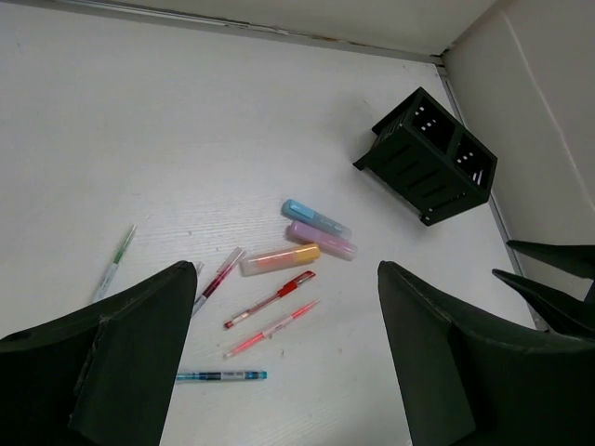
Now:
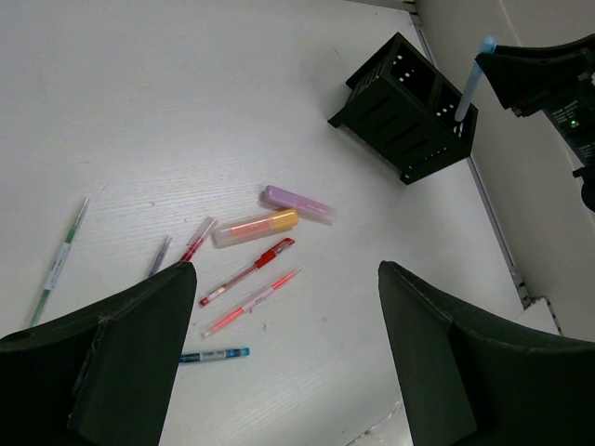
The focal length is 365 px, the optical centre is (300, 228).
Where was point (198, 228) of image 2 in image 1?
[228, 256]
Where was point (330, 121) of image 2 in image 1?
[355, 164]
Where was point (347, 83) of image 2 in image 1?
[373, 129]
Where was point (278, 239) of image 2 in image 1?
[300, 271]
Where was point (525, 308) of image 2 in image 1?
hidden
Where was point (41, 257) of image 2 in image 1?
[92, 275]
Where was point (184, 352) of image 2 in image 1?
[205, 369]
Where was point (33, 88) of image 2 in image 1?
[100, 131]
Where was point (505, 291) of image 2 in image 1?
hidden
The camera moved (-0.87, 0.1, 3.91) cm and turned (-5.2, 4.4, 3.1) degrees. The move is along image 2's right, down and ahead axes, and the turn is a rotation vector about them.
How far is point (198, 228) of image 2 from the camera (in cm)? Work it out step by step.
Match in image 1: (228, 256)
Lens distortion: small
Corrected for the turn = (228, 256) rotated by (5.2, -4.4, -3.1) degrees = (199, 228)
Shift in x = 199 - 198 = 1 px, too small to triangulate
Depth by eye ~ 44.0 cm
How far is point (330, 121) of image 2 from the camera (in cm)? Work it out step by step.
Match in image 1: (355, 164)
Lens distortion: small
Corrected for the turn = (355, 164) rotated by (5.2, -4.4, -3.1) degrees = (323, 128)
Shift in x = 323 - 330 = -7 px, too small to triangulate
Depth by eye ~ 59.2 cm
